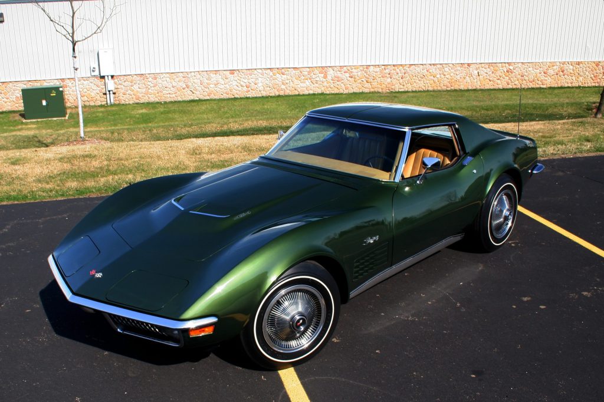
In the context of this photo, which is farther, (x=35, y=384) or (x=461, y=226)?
(x=461, y=226)

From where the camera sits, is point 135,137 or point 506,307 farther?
point 135,137

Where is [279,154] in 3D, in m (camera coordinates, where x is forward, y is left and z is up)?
(5.21, 0.21, 0.44)

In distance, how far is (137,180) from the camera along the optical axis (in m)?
8.16

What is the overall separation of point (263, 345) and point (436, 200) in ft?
6.57

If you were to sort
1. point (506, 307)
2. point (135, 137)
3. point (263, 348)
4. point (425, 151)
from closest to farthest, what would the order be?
1. point (263, 348)
2. point (506, 307)
3. point (425, 151)
4. point (135, 137)

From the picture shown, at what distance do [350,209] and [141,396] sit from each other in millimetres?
1875

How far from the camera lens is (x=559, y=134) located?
36.3ft

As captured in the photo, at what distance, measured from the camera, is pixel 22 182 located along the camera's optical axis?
321 inches

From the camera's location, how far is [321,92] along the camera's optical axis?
74.6 ft

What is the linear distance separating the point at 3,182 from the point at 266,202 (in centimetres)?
579

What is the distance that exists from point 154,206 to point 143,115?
49.8 ft

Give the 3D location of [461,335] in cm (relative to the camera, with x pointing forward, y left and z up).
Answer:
(399, -116, -98)

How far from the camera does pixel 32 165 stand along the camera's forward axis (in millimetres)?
9305

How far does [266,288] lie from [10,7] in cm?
2103

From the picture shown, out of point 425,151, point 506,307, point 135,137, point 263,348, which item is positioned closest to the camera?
point 263,348

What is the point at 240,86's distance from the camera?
22.1 metres

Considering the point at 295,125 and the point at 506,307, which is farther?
the point at 295,125

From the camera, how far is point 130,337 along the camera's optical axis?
327cm

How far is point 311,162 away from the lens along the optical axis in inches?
193

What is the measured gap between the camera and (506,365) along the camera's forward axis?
3637 millimetres

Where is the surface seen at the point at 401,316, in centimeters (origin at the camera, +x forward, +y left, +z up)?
(427, -77, -90)

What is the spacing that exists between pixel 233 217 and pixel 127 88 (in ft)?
62.4
